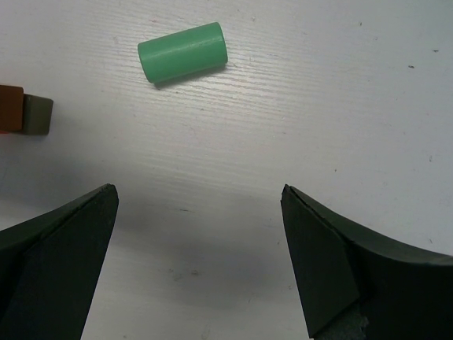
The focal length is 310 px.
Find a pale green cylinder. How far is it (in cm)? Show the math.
Location: (182, 52)
Opposite edges: (142, 66), (225, 42)
Span in pixels = sqrt((225 - 142)**2 + (66 - 42)**2) = 86 px
Actual span ~ 6.0 cm
Depth = focal length * actual span / span in pixels = 310 * 6.0 / 86 = 21.6 cm
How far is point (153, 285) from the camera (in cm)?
25.1
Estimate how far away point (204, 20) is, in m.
0.236
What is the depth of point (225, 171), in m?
0.244
